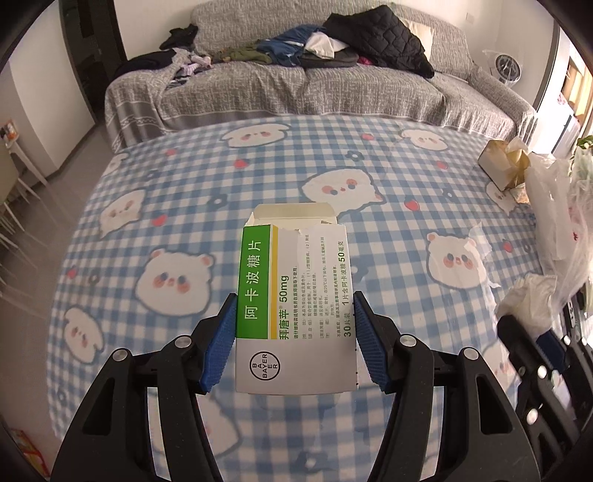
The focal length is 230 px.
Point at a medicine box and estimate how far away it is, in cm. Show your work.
Position in the image: (295, 308)
Edge pixels: (238, 301), (352, 297)
Span in the image = √((352 − 238)² + (301 − 297)²) = 114 px
Actual span ≈ 5.9 cm
Depth = focal length × actual span / span in the image = 230 × 5.9 / 114 = 11.9 cm
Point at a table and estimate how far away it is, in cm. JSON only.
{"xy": [185, 178], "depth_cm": 31.7}
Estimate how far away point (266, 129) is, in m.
0.379
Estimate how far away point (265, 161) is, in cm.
32.9
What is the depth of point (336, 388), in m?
0.095
